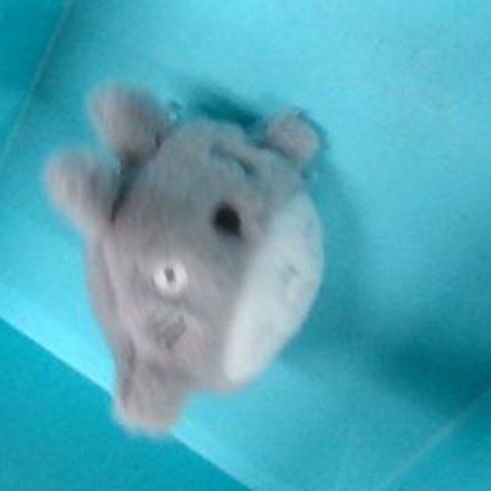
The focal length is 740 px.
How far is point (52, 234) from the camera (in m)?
0.322
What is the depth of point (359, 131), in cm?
26.2
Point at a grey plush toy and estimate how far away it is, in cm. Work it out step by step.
Location: (192, 270)
Opposite edges: (166, 109), (248, 381)
Apparent size = √((248 − 166)² + (381 − 109)²) = 284 px
Actual size ≈ 9.1 cm
Distance = focal length × actual size ÷ apparent size = 740 × 9.1 ÷ 284 = 23.7 cm
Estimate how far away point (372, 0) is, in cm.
24.1
